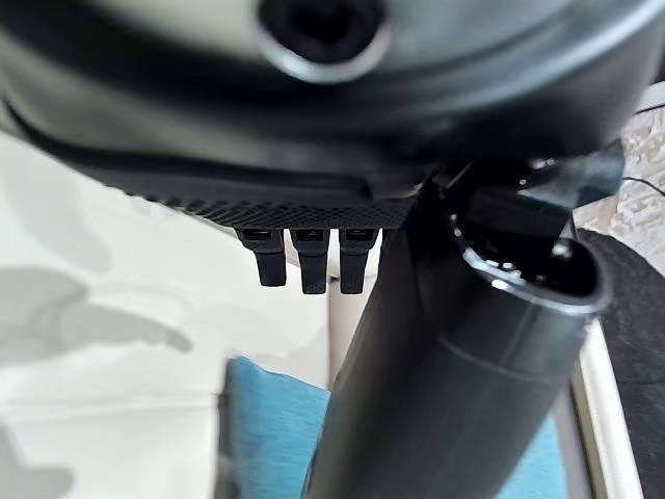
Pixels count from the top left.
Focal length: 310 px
1. what is distance of point [382, 372] to the camera
[A] 8 cm [B] 5 cm
A
2. What distance is there between point [476, 386] and point [207, 376]?
[A] 33 cm [B] 19 cm
A
3. How far back from the lens is point [54, 62]?
[A] 4 cm [B] 8 cm [C] 13 cm [D] 3 cm
A
4. Determine whether point [476, 386] is located at a distance greater than 4 cm from the camera.
[A] No [B] Yes
B
5. Guess how far point [117, 376] is from the lens.
[A] 15 cm [B] 6 cm [C] 10 cm [D] 25 cm
D
